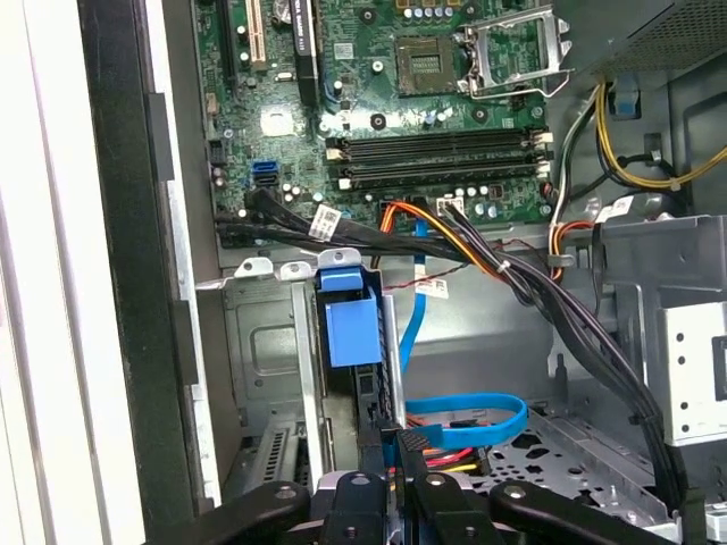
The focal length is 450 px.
please estimate depth for the grey metal drive cage located at (267, 341)
In mm, please. ~333 millimeters.
please estimate depth for the blue-framed silver disk located at (352, 332)
In mm, please. ~184 millimeters.
please estimate depth for the surface at (336, 434)
In mm, please. ~190 millimeters.
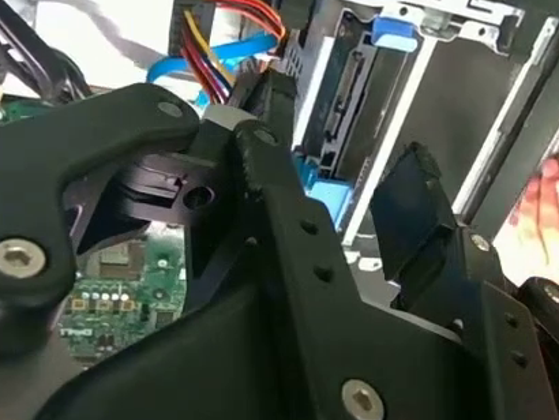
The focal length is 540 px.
please estimate depth for the disk located at (348, 109)
In mm, please. ~222 millimeters.
please estimate depth for the surface at (214, 360)
In mm, please. ~69 millimeters.
please estimate depth for the surface at (402, 72)
In mm, please. ~219 millimeters.
